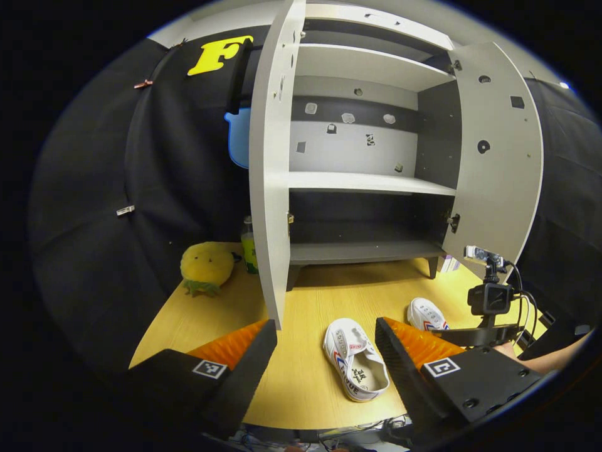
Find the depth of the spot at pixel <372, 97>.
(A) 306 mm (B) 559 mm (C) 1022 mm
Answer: B
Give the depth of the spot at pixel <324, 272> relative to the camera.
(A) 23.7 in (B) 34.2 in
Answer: A
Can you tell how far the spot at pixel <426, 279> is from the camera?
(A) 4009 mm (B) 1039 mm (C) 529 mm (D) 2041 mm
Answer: C
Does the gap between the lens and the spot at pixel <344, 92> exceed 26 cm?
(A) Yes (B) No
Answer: A
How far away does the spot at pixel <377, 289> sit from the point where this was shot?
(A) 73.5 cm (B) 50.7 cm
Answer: B
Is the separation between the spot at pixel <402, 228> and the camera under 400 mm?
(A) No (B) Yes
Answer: A
